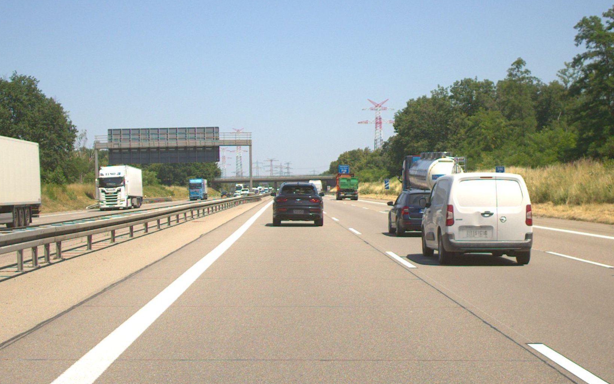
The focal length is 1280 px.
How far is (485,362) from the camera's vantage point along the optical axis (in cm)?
1121

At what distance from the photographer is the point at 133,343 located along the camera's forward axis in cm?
1241

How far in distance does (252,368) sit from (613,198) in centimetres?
5520

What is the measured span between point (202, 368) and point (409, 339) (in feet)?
9.41

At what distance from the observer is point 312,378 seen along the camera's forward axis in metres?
10.1

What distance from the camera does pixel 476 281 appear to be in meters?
20.5

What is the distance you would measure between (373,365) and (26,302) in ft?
23.3

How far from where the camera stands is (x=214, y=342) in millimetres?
12493

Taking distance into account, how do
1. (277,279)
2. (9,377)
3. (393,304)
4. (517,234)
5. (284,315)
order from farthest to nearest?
(517,234) > (277,279) > (393,304) > (284,315) > (9,377)

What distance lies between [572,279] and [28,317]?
9974mm

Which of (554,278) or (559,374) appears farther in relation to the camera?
(554,278)

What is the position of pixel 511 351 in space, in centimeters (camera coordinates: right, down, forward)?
(191, 148, 1193)

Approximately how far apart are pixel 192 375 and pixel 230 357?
1079 millimetres

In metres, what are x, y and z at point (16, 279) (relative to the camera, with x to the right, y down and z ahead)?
(-4.77, 1.42, 20.97)

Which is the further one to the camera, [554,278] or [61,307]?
[554,278]

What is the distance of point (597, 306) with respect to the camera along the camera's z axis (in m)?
16.3

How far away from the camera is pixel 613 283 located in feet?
66.2

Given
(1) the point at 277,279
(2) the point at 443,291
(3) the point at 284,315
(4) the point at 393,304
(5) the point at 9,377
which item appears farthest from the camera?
(1) the point at 277,279

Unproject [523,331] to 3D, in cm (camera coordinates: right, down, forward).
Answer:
(231, 147, 1366)

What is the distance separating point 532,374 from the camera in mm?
10523

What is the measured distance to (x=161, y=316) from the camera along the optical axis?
14849 millimetres

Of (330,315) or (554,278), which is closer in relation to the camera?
(330,315)

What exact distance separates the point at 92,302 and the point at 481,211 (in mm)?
8955
